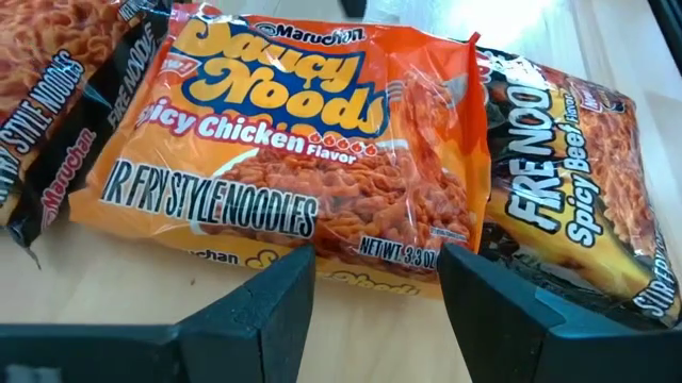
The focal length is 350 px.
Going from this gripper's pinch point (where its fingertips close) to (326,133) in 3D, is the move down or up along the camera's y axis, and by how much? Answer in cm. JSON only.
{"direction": "up", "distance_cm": 4.1}

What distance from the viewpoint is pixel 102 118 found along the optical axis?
0.453 ft

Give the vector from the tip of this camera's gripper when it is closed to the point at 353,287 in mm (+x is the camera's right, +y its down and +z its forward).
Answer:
(-6, 18, 28)

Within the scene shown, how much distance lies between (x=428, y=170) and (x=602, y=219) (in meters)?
0.074

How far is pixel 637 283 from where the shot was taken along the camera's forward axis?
12.3cm

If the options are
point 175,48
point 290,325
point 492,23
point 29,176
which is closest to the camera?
point 290,325

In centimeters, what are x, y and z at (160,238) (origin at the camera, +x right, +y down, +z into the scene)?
(-5.9, 1.4, 11.0)

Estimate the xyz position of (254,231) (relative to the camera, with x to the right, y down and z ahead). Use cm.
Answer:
(-2.8, 1.1, 10.8)

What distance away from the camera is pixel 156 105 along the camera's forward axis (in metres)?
0.119

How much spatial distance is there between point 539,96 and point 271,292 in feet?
0.486

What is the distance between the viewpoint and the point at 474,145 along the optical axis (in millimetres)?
127

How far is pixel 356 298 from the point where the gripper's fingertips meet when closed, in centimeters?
3.4

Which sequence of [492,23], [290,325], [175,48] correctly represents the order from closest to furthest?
[290,325] < [175,48] < [492,23]

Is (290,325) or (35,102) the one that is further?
(35,102)

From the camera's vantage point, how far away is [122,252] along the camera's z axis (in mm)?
125

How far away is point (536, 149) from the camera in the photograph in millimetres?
144

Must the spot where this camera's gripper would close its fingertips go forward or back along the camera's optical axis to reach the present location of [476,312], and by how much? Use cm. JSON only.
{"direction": "back", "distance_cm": 2.9}

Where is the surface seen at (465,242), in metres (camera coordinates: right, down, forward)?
(0.040, 0.015, 0.113)

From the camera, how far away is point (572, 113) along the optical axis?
15.4cm

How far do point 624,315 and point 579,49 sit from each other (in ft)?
0.713

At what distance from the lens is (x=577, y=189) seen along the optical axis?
0.447ft

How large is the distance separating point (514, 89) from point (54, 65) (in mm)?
182

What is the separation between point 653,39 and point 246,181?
36.8cm

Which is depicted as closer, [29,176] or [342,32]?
[29,176]

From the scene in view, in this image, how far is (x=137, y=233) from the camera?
0.109m

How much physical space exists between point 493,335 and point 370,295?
2.67 inches
